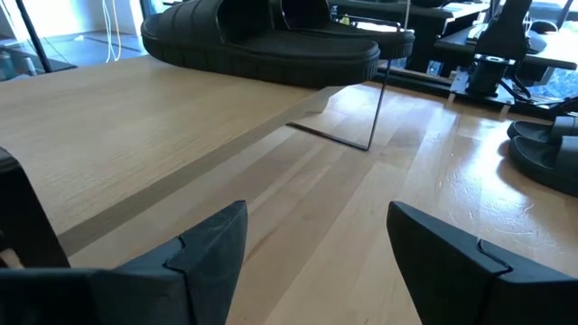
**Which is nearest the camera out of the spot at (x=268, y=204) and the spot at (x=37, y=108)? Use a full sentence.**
Comparing how far the spot at (x=268, y=204) and the spot at (x=37, y=108) are from the camera, the nearer is the spot at (x=37, y=108).

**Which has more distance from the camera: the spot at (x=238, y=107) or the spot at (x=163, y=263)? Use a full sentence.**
For the spot at (x=163, y=263) versus the spot at (x=238, y=107), the deeper object is the spot at (x=238, y=107).

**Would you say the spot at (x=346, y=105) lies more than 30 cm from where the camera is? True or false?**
true

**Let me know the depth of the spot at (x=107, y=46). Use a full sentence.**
Measured from the camera, the spot at (x=107, y=46) is 341 cm away.

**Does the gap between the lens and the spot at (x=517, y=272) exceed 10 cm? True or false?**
false

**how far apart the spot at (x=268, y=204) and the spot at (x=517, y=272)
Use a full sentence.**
The vector from the spot at (x=268, y=204) to the spot at (x=517, y=272) has a length of 30 cm.

